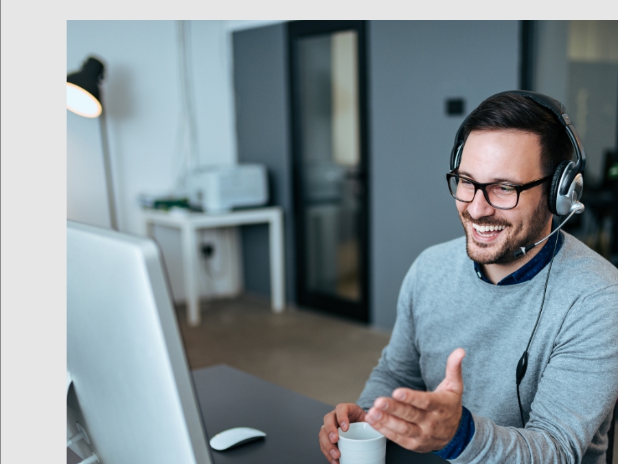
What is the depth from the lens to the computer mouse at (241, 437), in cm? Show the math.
Opposite edges: (210, 446), (259, 430)
Real size parallel to the image plane: about 8.6 cm
Apparent size = sqrt((259 - 210)^2 + (446 - 430)^2) = 52 px
Focal length: about 740 px
Depth = focal length * real size / apparent size = 740 * 8.6 / 52 = 122.4 cm
